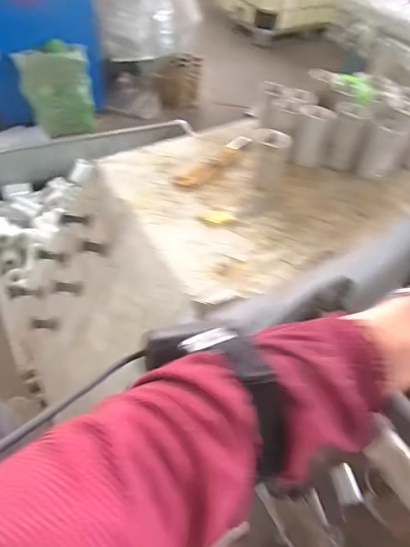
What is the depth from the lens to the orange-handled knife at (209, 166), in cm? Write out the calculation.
Opposite edges: (177, 187), (252, 140)
Real size parallel to the image plane: about 14.0 cm
Size in pixels = sqrt((252 - 177)^2 + (187 - 140)^2) = 89 px
Focal length: about 380 px
Depth = focal length * real size / size in pixels = 380 * 14.0 / 89 = 59.8 cm
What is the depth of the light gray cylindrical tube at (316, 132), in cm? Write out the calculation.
Opposite edges: (322, 107), (303, 166)
Real size parallel to the image plane: about 9.8 cm
Size in pixels = sqrt((322 - 303)^2 + (166 - 107)^2) = 62 px
Depth = focal length * real size / size in pixels = 380 * 9.8 / 62 = 60.1 cm
